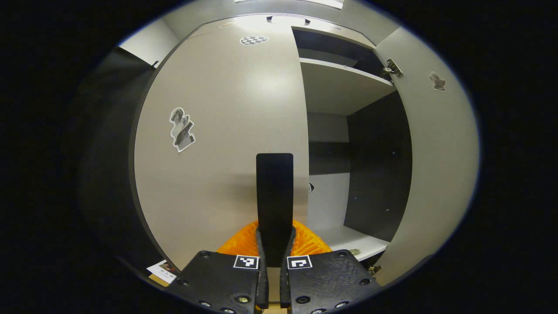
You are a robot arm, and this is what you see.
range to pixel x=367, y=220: 0.32 m
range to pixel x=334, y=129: 0.44 m
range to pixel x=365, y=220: 0.33 m
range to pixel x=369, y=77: 0.17 m
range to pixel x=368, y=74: 0.17 m
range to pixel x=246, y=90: 0.14 m
